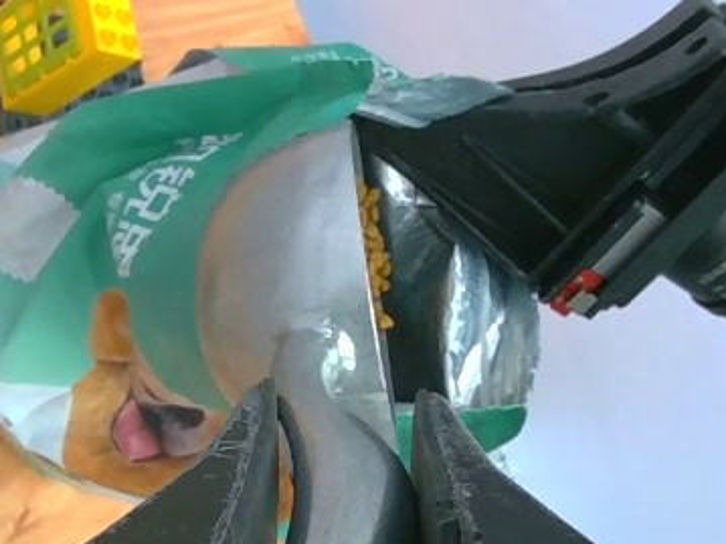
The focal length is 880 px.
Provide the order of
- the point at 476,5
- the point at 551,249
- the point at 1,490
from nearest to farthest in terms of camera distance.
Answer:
the point at 551,249 < the point at 1,490 < the point at 476,5

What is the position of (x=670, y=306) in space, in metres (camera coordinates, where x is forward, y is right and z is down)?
(0.861, 0.302, 0.034)

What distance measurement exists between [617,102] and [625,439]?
2.404 feet

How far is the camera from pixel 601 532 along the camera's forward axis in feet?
3.235

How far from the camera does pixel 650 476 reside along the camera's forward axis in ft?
3.066

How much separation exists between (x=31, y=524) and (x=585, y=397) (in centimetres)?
61.2

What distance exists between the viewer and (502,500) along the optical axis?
9.4 cm

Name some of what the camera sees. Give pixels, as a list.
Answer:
- green-and-white bag (130, 221)

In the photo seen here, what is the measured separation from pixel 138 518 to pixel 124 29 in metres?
0.479

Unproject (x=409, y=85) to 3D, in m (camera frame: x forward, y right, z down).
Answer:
(0.292, 0.015, -0.061)

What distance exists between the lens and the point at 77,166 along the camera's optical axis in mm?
293

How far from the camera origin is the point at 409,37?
0.885 meters

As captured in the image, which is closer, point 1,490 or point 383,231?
point 383,231

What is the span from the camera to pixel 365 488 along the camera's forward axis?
117mm

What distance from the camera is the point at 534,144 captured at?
288mm

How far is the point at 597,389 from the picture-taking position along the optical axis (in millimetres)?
929

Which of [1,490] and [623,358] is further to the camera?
[623,358]

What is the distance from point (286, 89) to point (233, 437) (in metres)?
0.169
